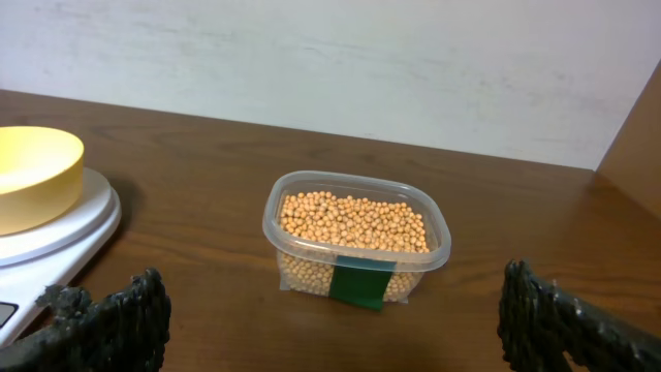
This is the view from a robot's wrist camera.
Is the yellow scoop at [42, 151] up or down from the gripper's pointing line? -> down
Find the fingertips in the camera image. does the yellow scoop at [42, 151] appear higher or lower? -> higher
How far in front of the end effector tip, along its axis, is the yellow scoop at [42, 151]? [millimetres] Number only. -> 224
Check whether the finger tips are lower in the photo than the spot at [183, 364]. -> no
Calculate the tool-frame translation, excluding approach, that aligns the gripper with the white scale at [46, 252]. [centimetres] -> 22.5 left, 8.9 down
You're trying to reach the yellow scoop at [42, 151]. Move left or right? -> left
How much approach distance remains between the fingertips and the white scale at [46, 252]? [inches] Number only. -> 5.7
